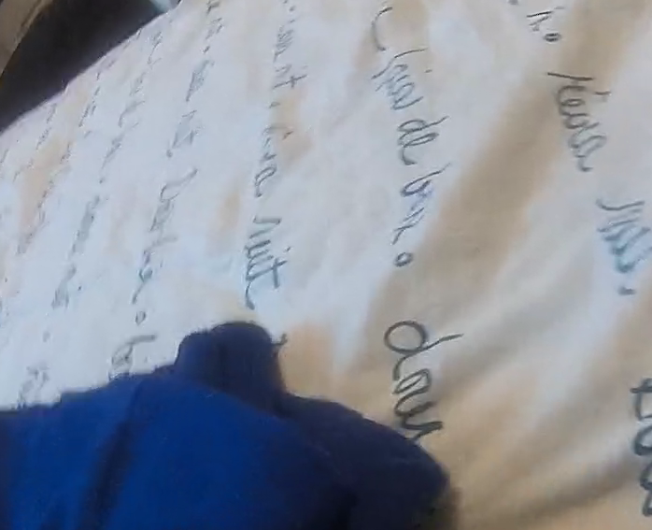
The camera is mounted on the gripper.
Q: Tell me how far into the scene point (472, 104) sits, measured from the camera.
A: ~246 mm
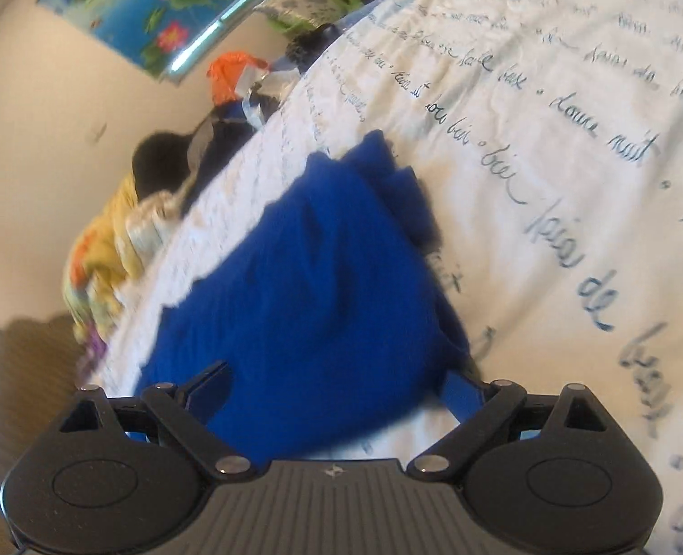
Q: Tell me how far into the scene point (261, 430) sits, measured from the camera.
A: ~197 mm
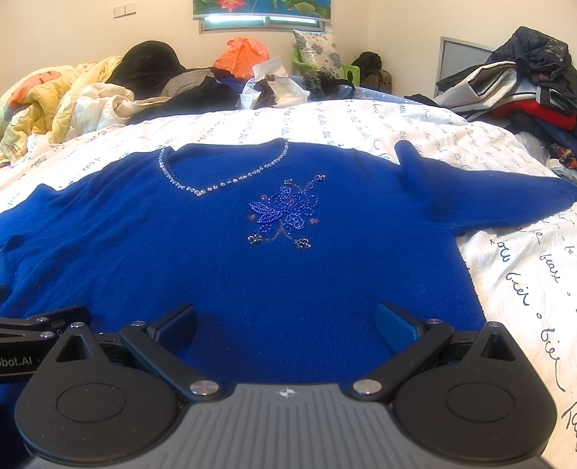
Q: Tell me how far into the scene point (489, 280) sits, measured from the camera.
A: ~166 mm
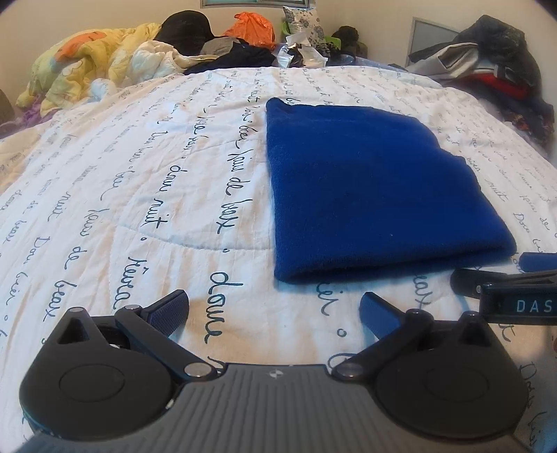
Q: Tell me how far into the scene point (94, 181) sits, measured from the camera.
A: ~244 mm
